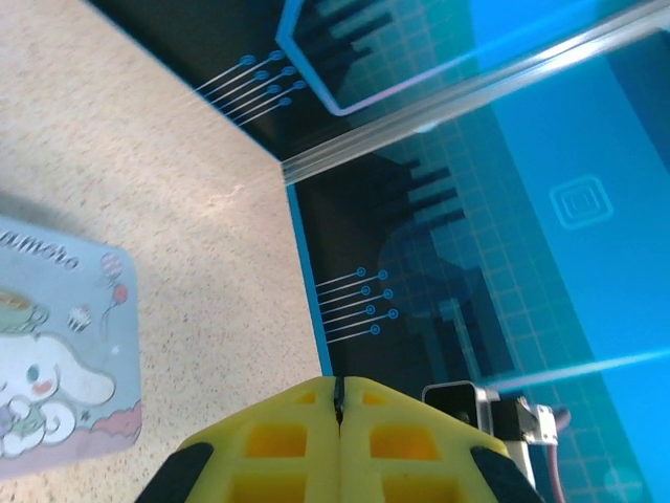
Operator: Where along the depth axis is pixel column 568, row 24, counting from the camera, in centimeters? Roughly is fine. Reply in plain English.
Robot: The depth is 66 cm.
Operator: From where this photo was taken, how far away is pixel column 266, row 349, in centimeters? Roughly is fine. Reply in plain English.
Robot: Somewhere near 55 cm.
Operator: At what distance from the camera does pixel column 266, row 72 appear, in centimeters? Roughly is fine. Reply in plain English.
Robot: Depth: 63 cm.
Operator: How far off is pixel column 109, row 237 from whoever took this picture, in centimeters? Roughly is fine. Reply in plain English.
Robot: Around 37 cm.
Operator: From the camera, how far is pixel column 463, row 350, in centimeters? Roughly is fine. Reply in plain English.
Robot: Depth: 67 cm.
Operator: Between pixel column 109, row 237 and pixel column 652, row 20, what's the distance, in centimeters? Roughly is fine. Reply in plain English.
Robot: The distance is about 84 cm.
